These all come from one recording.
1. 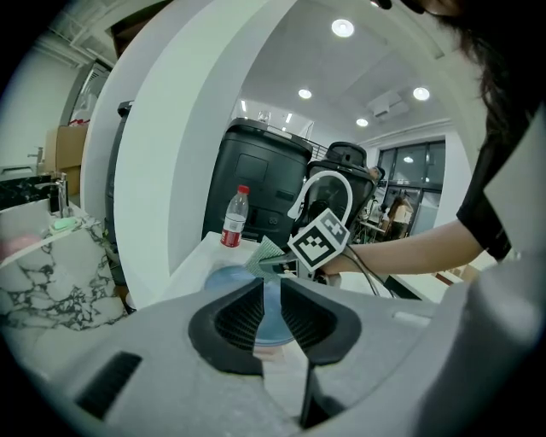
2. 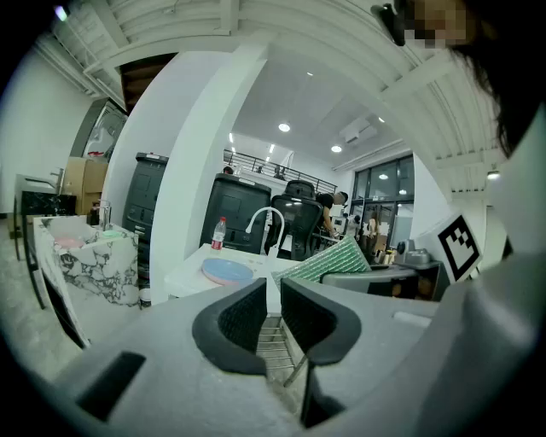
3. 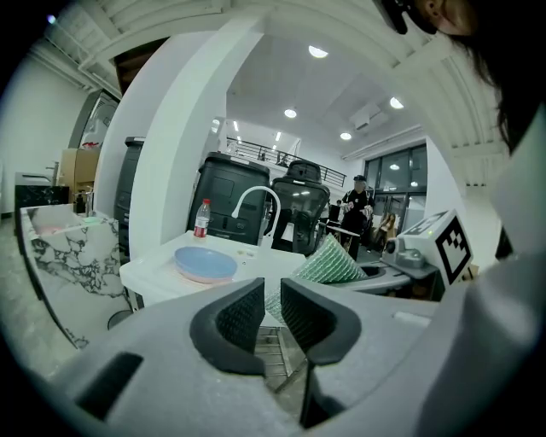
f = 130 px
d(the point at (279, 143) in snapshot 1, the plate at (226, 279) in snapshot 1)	66.1 centimetres
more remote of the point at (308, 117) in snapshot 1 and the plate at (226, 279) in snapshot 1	The point at (308, 117) in snapshot 1
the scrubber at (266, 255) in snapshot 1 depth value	29.6 centimetres
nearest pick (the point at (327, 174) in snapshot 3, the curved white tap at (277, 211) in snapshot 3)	The curved white tap at (277, 211) in snapshot 3
